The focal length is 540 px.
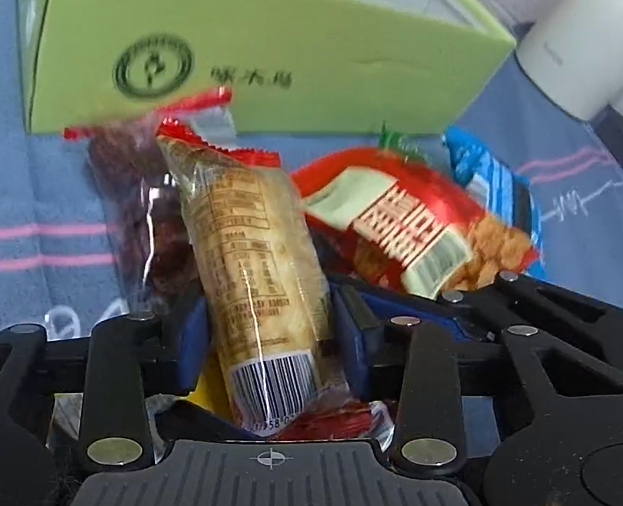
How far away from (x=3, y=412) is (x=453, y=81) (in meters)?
0.311

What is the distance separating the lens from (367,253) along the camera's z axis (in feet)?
0.687

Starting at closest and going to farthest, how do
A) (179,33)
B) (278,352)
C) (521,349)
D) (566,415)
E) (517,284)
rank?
(566,415) < (521,349) < (278,352) < (517,284) < (179,33)

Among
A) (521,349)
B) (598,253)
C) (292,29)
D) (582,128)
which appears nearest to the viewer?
(521,349)

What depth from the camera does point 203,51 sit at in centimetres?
21.5

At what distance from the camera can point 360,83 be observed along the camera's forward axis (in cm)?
28.0

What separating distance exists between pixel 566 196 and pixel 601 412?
399mm

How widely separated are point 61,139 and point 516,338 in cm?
20.3

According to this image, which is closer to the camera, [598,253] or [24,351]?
[24,351]

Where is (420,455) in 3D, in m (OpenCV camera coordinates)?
(0.014, 0.027, 0.066)

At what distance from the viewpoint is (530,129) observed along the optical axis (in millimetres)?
470

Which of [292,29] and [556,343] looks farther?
[292,29]

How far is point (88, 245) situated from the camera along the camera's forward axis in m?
0.196

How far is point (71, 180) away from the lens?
0.681 ft

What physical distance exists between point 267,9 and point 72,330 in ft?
0.498

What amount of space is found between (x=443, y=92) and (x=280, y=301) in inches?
9.20

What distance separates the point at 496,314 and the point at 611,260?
0.994 ft

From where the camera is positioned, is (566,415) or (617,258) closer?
(566,415)

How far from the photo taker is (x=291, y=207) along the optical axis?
15.4 centimetres

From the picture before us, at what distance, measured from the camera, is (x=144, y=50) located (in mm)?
200

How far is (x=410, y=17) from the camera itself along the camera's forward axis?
0.250 metres

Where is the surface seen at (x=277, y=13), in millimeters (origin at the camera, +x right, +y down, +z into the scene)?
(-14, -103, 214)

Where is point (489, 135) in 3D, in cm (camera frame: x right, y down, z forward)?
(14.7, -9.3, 41.4)
